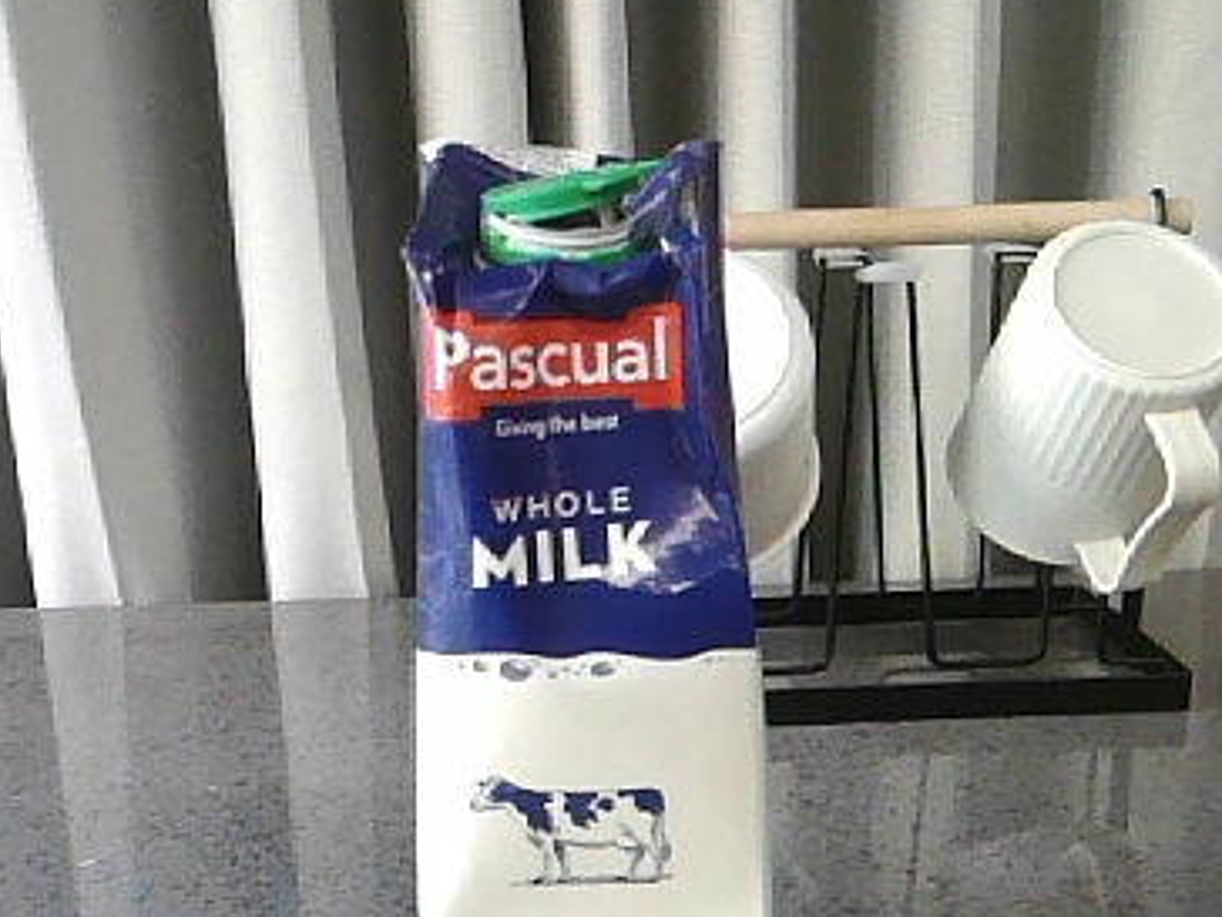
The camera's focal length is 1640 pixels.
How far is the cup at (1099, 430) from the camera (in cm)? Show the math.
Real span ≈ 11.7 cm
Endpoints: (1038, 559), (1190, 241)
Span in pixels = √((1190 − 1038)² + (559 − 241)²) = 352 px
Depth = focal length × real span / span in pixels = 1640 × 11.7 / 352 = 54.5 cm
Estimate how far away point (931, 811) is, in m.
0.523
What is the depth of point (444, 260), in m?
0.303
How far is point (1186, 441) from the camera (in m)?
0.522
